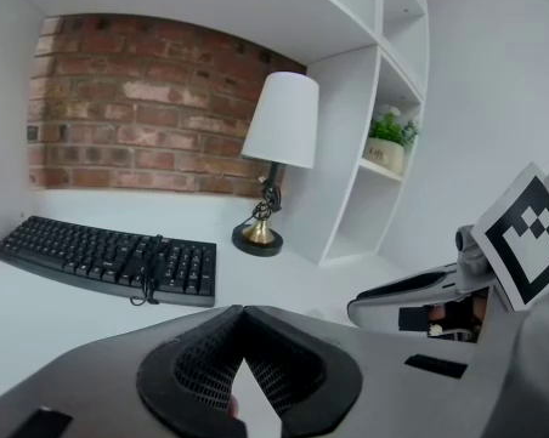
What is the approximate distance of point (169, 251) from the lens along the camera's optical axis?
276mm

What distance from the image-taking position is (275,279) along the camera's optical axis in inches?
13.74

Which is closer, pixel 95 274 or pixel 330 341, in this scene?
pixel 330 341

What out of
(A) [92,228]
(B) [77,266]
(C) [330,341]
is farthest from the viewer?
(A) [92,228]

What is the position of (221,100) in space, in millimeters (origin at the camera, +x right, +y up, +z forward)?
(-134, 329, 435)

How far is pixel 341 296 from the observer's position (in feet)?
1.161

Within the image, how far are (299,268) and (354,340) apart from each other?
0.344 meters

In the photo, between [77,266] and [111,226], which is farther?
[111,226]

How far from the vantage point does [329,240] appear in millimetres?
417

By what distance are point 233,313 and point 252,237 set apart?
1.083 ft

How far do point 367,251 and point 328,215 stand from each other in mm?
257

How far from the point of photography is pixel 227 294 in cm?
27.9

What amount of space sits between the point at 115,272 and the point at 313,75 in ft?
2.046

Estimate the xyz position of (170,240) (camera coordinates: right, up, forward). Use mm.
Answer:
(-187, -41, 297)

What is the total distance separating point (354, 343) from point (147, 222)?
1.524ft

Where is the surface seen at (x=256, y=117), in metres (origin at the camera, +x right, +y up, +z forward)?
(-0.029, 0.199, 0.329)

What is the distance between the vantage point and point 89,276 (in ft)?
0.573

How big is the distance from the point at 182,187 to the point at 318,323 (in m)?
0.505

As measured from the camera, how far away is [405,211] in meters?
0.533

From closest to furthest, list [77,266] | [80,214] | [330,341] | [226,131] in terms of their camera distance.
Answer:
[330,341] < [77,266] < [80,214] < [226,131]

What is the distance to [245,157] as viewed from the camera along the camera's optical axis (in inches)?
21.39

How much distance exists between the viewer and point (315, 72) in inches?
16.68
